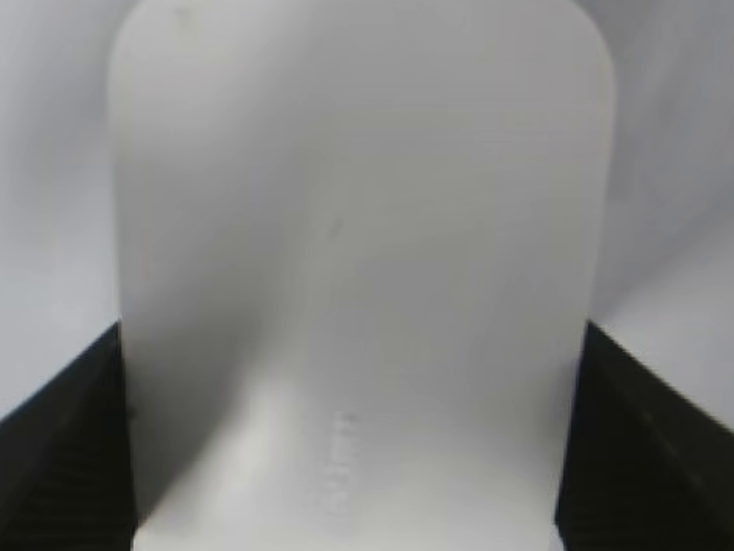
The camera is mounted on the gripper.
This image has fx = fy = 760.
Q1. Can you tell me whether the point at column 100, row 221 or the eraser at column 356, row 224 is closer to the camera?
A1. The eraser at column 356, row 224

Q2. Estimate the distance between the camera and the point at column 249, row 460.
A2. 11.4 centimetres

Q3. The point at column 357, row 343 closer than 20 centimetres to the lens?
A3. Yep

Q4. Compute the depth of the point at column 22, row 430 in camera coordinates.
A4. 8.5 centimetres

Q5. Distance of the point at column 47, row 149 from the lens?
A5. 13.0 centimetres

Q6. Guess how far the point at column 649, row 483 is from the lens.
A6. 8.6 centimetres

